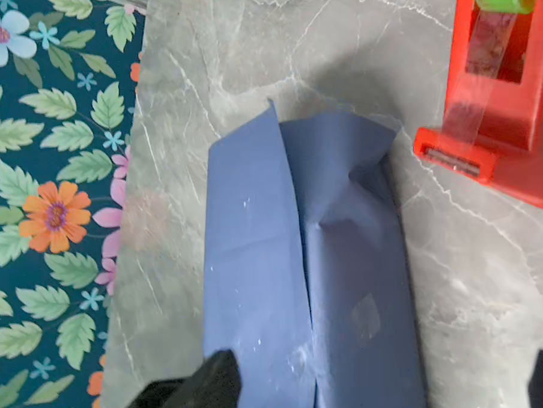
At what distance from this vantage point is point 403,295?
0.250m

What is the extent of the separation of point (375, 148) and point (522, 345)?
13.3 centimetres

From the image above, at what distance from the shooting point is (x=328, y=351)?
209 mm

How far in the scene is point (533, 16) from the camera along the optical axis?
0.443 ft

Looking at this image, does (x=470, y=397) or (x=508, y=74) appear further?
(x=470, y=397)

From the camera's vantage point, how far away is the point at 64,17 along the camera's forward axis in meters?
0.771

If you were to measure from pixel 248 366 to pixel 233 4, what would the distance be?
38.8 cm

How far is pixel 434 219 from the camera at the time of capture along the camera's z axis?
0.243 metres

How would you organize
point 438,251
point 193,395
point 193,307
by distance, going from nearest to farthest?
1. point 193,395
2. point 438,251
3. point 193,307

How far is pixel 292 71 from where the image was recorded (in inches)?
14.99

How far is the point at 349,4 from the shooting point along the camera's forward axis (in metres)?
0.317

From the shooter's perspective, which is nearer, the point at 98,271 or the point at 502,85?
the point at 502,85

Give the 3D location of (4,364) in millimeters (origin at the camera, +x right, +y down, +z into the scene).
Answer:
(-367, 207, 757)

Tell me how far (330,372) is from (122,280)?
56.0cm

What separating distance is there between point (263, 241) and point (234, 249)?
1.36 inches

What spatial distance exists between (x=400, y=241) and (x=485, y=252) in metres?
0.057

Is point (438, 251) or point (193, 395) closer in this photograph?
point (193, 395)

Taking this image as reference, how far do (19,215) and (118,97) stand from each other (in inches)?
9.01

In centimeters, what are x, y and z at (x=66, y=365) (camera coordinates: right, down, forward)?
(-30.3, 23.0, 79.8)

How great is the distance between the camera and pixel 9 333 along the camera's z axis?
76.0cm

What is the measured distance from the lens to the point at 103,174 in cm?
81.3

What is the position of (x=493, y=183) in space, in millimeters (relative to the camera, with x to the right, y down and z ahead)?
(91, -7, 150)

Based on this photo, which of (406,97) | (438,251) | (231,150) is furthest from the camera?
(231,150)
